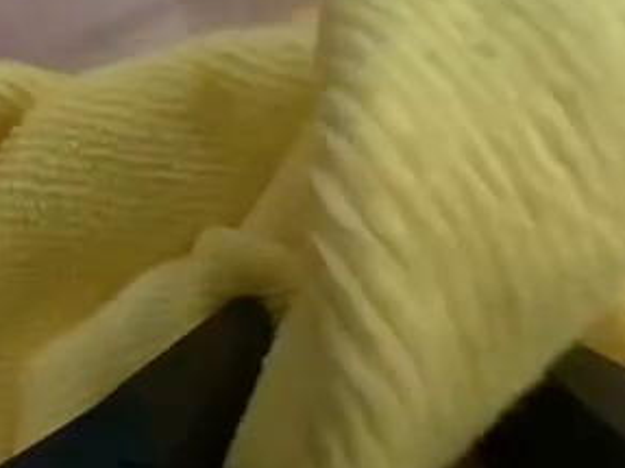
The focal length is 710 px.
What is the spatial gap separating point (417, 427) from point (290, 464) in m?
0.013

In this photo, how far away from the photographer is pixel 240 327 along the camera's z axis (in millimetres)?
92

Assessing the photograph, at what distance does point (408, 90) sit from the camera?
71 mm

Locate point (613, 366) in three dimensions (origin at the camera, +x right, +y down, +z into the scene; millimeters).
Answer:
(34, 15, 81)

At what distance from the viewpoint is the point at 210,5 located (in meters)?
0.189

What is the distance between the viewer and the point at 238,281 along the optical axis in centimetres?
10.5

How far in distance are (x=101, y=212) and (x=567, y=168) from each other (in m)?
0.079

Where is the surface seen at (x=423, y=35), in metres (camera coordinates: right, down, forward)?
(0.012, -0.021, 0.073)

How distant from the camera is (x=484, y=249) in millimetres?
70

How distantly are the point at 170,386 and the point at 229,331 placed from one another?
17 millimetres

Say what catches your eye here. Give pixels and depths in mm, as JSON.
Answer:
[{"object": "top yellow towel", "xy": [510, 140], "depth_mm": 71}]

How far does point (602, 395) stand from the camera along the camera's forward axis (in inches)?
2.90

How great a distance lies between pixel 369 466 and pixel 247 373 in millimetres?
22

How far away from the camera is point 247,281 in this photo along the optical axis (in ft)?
0.342

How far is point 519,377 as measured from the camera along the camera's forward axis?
74mm

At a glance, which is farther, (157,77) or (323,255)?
(157,77)

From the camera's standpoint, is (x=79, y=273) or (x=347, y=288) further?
(x=79, y=273)

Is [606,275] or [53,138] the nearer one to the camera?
[606,275]
